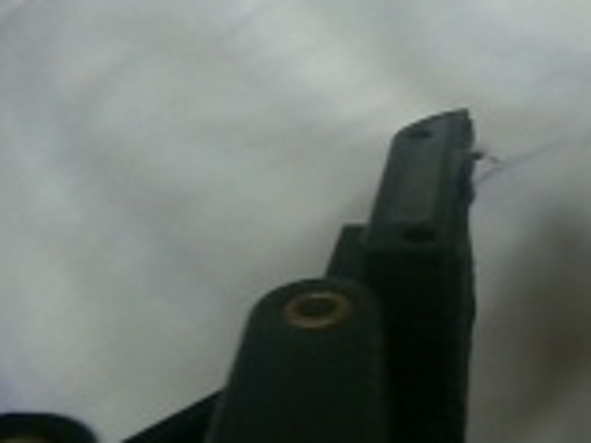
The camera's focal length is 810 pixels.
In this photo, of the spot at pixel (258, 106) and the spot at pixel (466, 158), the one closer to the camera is the spot at pixel (466, 158).
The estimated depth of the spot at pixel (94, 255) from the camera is 16.6 centimetres.
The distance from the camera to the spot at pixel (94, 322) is 16.1 centimetres.
